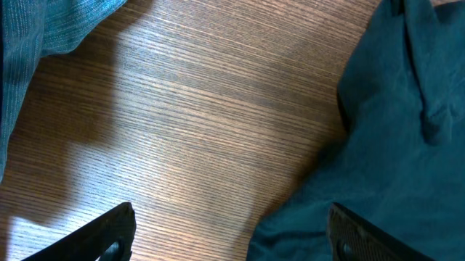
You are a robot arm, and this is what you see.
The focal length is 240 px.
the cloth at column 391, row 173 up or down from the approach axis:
down
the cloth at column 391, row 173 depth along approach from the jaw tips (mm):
67
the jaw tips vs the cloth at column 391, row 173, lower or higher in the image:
lower
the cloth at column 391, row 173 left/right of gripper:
right
